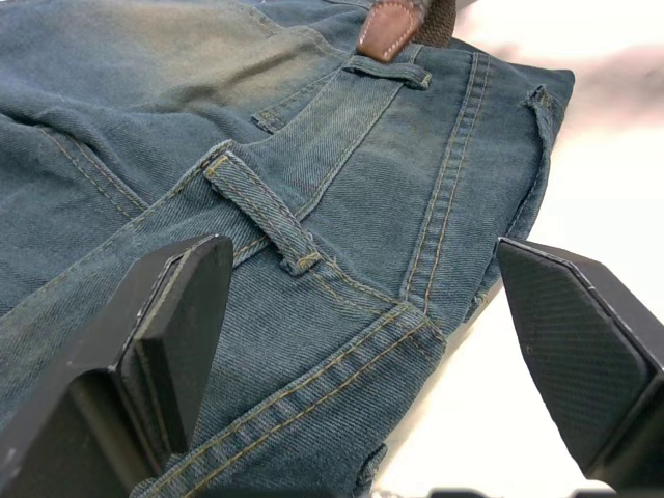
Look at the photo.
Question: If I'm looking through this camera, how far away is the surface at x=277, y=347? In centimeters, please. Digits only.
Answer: 16.2

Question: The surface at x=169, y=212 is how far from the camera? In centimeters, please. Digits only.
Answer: 19.7

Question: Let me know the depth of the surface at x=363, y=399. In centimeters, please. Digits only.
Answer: 14.7

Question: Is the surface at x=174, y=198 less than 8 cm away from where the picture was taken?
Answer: no

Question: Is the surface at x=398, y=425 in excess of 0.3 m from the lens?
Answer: no

